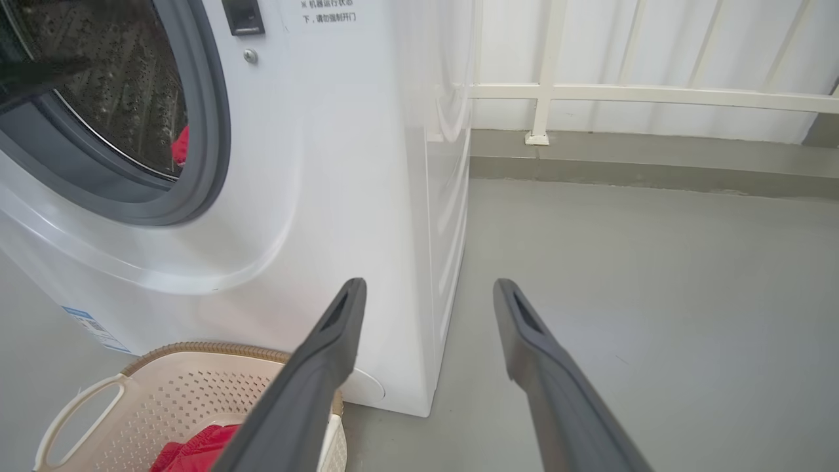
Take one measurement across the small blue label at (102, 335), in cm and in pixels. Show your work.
Physical size ≈ 10.7 cm
Endpoints: (72, 308), (120, 351)
Size in the image = sqrt((120 - 72)^2 + (351 - 308)^2) = 64 px
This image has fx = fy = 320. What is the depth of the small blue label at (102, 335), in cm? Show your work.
Depth = focal length * physical size / size in the image = 320 * 10.7 / 64 = 53.5 cm
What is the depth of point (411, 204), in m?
0.232
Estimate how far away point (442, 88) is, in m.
0.293
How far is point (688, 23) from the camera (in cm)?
85.0
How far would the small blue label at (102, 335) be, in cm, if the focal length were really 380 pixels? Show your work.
Depth = focal length * physical size / size in the image = 380 * 10.7 / 64 = 63.5 cm
